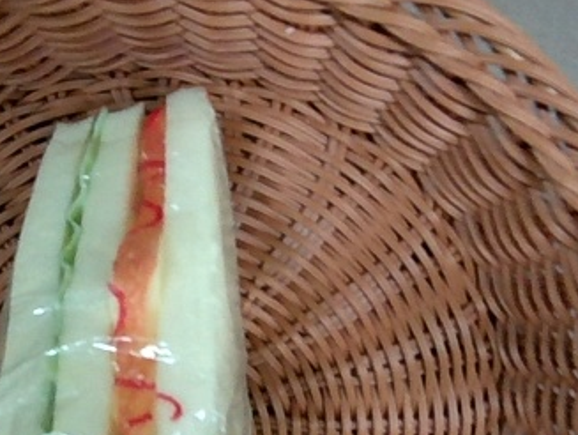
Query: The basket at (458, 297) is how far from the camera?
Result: 21.3 cm from the camera.
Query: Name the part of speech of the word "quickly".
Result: An adverb
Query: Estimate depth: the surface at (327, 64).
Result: Somewhere near 18.1 cm.
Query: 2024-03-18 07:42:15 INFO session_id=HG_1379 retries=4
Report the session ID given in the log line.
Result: The session ID is HG_1379.
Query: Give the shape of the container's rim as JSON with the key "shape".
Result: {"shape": "curved"}
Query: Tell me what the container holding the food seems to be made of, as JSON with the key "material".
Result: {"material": "wicker"}
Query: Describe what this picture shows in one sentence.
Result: A sandwich with green and orange-red fillings, in clear wrapping, sits in a brown woven basket.
